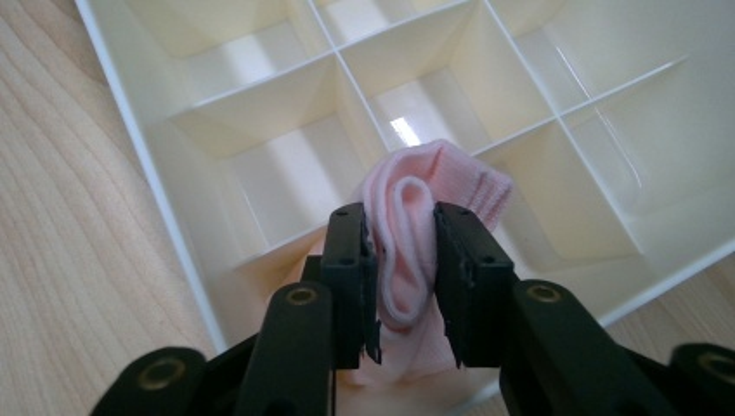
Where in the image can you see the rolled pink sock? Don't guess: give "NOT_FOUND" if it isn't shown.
(420, 203)
